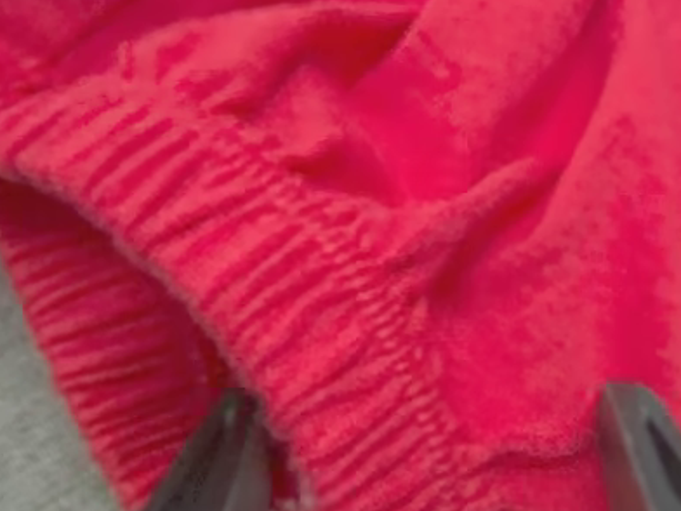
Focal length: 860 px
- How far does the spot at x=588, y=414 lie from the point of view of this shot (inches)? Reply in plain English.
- The depth is 4.2 in.
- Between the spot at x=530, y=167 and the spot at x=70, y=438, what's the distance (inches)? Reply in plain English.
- My estimate is 2.9 in.
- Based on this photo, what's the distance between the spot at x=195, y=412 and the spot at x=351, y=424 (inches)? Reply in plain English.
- ~1.0 in
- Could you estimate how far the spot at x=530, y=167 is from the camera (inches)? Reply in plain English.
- Maybe 4.9 in.
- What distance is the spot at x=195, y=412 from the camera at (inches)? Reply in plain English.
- Its depth is about 4.4 in.
